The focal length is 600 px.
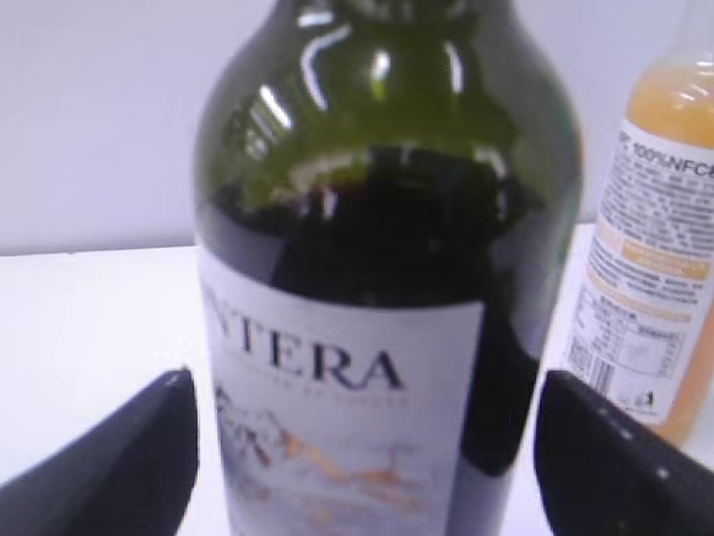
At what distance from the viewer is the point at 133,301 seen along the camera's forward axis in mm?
287

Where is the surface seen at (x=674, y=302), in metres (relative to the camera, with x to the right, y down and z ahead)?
(0.097, 0.010, 0.187)

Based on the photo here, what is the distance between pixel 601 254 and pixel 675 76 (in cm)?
5.9

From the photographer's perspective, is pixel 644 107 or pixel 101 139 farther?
pixel 101 139

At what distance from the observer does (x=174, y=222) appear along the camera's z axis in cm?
35.8

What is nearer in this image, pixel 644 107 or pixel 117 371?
pixel 644 107

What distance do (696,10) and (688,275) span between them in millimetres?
78

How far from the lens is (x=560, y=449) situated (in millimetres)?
107

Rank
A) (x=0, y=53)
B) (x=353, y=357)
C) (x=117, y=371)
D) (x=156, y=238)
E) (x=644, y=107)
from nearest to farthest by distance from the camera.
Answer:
1. (x=353, y=357)
2. (x=644, y=107)
3. (x=117, y=371)
4. (x=0, y=53)
5. (x=156, y=238)

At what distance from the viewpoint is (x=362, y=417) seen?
79 millimetres

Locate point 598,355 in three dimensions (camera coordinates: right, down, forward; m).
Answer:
(0.084, 0.030, 0.211)

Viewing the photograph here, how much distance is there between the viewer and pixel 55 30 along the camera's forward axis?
29.8 centimetres

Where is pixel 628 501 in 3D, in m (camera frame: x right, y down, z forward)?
(0.037, 0.032, 0.084)

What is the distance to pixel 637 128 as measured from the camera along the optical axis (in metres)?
0.181

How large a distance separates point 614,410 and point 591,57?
1.008 ft

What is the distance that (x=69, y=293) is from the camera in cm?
28.8

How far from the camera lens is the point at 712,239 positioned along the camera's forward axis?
0.572 ft

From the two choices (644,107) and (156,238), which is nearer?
(644,107)

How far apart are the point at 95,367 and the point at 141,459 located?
0.545 ft

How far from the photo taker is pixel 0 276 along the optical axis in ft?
0.987

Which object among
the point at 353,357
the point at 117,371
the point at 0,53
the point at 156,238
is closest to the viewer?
the point at 353,357

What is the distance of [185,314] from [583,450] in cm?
21.7

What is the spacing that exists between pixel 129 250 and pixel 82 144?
0.205ft
